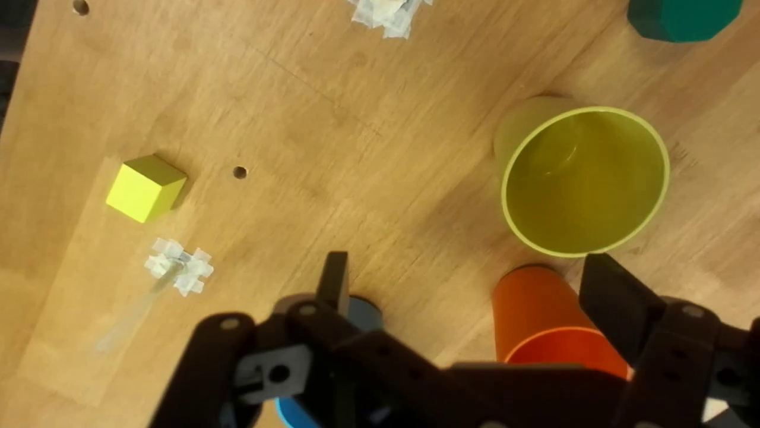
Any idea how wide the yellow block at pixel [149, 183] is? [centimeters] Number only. 4.0
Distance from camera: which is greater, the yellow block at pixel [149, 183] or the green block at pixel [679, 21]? yellow block
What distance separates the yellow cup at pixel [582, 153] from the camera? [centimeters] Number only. 27.4
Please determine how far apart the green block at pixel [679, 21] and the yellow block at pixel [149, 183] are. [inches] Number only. 12.4
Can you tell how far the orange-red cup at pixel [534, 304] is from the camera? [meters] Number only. 0.276
